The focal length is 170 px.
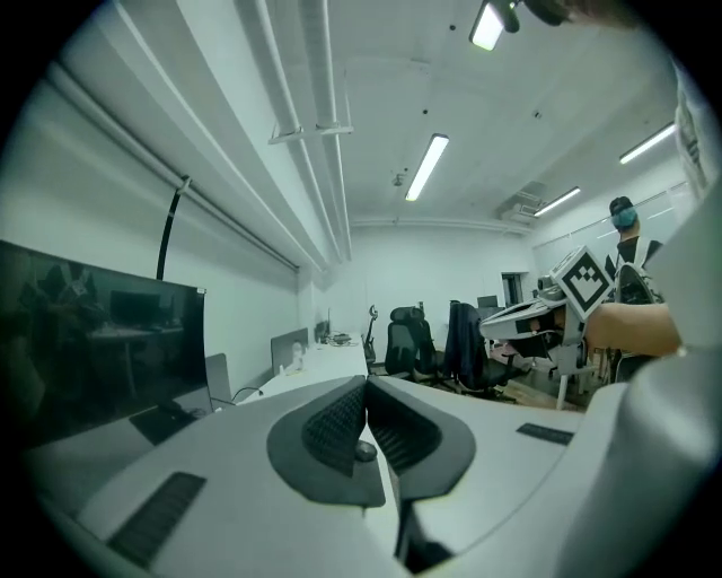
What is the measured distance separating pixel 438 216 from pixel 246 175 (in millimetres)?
3554

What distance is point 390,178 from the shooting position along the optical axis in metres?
2.65

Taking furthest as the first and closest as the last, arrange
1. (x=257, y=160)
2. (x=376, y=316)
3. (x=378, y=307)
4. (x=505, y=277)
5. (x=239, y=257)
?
(x=505, y=277), (x=378, y=307), (x=376, y=316), (x=239, y=257), (x=257, y=160)

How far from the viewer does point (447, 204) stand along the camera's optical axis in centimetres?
337.6

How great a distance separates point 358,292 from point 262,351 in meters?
2.08

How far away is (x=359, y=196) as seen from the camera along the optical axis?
308.1cm

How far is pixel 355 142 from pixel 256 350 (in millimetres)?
2714

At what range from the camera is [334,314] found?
306.1 cm

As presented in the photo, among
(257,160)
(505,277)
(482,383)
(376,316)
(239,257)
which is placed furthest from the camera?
(505,277)

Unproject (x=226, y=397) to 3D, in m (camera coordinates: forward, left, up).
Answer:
(0.495, 0.536, -0.419)

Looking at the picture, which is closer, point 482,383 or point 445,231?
point 482,383

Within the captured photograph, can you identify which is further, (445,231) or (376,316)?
(445,231)

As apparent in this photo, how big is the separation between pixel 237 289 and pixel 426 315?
299.5 centimetres

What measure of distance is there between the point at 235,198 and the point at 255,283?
699 millimetres

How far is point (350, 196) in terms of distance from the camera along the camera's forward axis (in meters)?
3.06

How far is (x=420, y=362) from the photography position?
2.01 metres

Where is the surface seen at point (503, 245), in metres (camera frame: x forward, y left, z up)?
(3.492, -3.501, 1.135)

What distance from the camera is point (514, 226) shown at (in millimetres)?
3247

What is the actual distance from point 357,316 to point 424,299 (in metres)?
1.33

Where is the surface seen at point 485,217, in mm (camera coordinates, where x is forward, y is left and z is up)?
(3432, -2955, 1784)

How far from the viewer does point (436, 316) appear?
3.13 metres

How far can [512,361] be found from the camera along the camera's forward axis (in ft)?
3.91

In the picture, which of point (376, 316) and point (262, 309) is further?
point (376, 316)
